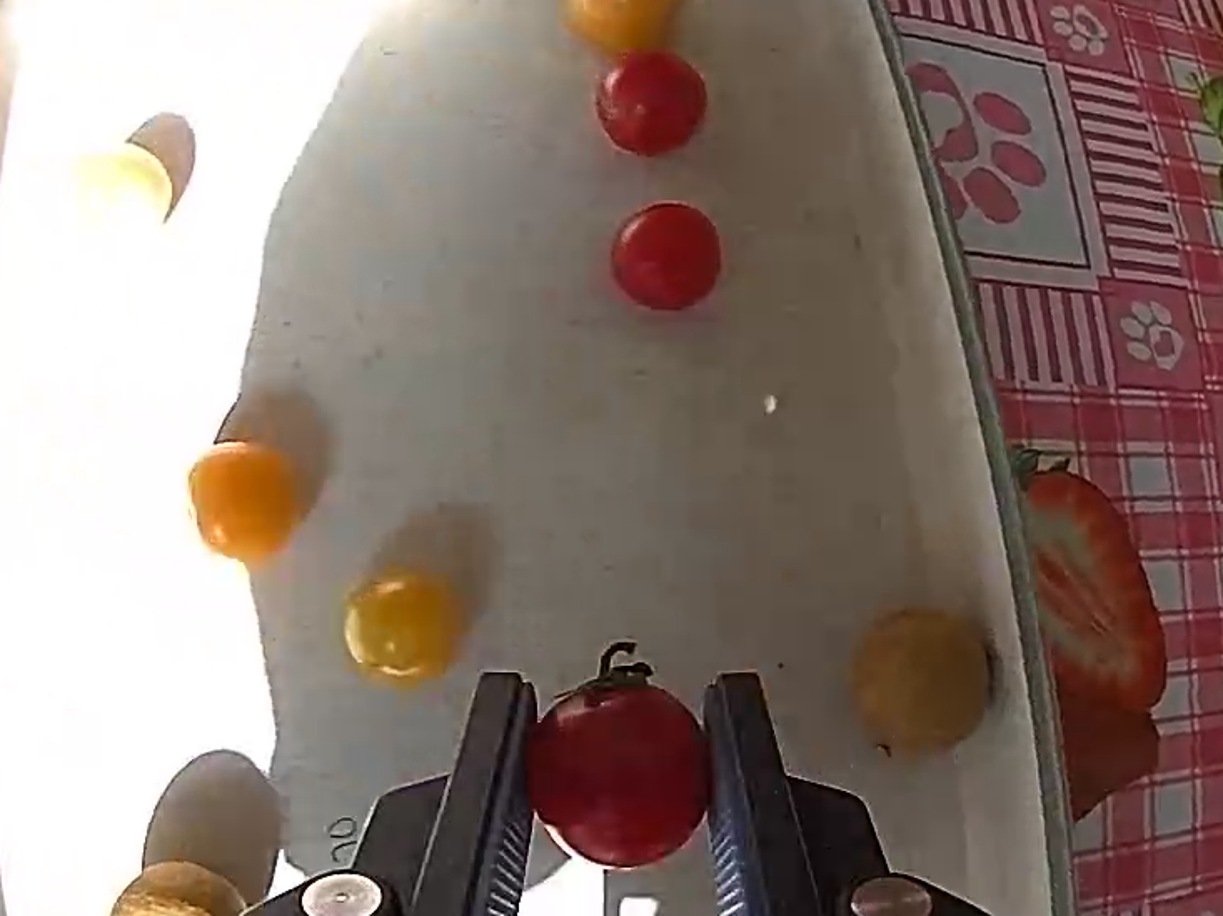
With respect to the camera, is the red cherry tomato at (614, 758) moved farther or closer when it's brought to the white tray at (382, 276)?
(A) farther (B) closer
(A) farther

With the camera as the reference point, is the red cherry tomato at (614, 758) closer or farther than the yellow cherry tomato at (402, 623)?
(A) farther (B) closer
(B) closer

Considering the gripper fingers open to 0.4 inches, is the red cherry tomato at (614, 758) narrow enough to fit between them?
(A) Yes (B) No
(B) No

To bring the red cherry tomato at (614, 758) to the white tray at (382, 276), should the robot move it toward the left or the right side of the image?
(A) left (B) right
(A) left

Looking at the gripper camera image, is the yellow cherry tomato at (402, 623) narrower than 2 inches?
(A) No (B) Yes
(B) Yes

